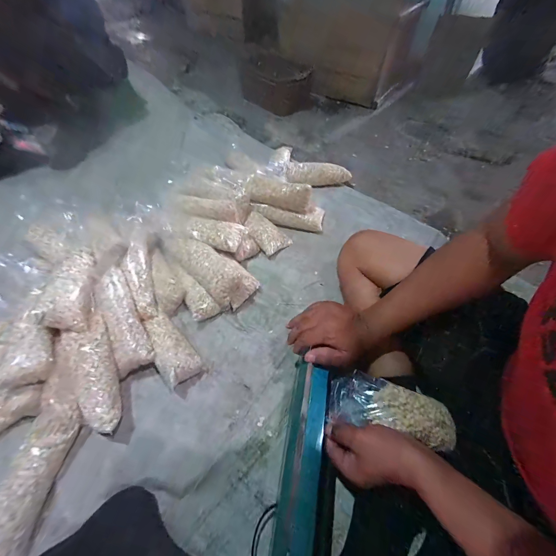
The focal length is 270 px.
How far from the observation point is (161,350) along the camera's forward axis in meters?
0.536

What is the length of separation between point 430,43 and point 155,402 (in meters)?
1.711

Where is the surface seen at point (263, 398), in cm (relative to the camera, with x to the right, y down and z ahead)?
(-2.9, 24.2, 53.7)

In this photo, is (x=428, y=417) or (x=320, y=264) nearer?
(x=428, y=417)

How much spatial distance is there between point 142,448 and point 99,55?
4.569 feet

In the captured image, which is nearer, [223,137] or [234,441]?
[234,441]

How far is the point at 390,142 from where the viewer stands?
1.080 meters

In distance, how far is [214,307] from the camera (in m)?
0.622

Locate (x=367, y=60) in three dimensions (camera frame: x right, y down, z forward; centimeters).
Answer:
(42.8, -103.6, 128.0)

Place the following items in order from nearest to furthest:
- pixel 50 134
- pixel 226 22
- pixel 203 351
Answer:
pixel 203 351
pixel 50 134
pixel 226 22

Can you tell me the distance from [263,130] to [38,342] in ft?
3.443

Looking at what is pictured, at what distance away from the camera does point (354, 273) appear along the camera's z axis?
1.858 feet

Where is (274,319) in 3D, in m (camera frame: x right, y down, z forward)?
(-0.009, 0.098, 0.633)

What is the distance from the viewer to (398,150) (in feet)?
3.507

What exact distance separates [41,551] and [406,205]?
43.82 inches

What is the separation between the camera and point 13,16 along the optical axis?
0.902 m

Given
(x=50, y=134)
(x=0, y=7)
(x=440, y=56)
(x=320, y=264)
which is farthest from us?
(x=440, y=56)

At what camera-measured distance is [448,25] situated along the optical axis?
1120 mm

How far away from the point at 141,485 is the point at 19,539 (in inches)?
7.18

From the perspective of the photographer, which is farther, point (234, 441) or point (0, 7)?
point (0, 7)

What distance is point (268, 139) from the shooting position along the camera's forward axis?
1.087 m

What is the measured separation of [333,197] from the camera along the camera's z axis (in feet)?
2.735

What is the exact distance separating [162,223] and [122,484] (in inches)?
21.71
